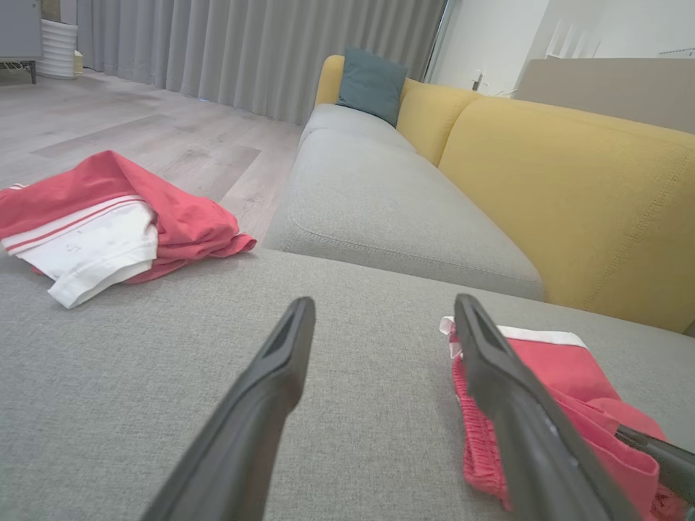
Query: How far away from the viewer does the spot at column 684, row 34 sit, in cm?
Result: 107.7 cm.
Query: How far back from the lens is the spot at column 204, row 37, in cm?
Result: 321.2 cm.
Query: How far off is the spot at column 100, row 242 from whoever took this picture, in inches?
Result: 12.2 in.
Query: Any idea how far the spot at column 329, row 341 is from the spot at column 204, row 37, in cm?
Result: 373.9 cm.
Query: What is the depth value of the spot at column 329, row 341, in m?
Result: 0.298 m.
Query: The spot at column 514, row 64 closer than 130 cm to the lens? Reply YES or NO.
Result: NO.
